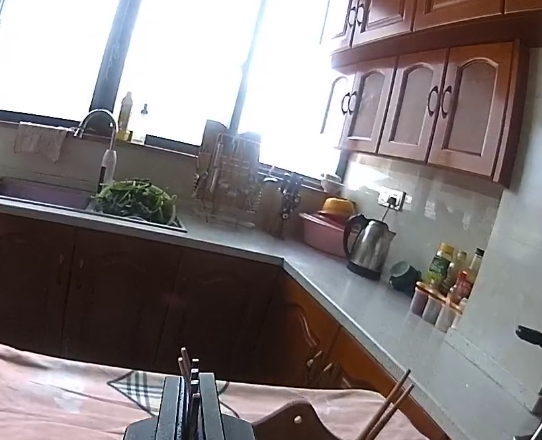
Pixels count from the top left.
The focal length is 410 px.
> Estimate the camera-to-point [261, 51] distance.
approx. 2.04 m
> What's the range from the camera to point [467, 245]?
approx. 1.34 m
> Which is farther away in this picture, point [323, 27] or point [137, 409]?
point [323, 27]
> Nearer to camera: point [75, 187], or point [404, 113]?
point [404, 113]
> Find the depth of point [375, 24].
approx. 1.43 m
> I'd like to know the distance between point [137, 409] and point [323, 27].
approx. 1.89 m
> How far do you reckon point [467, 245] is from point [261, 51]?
approx. 1.39 m
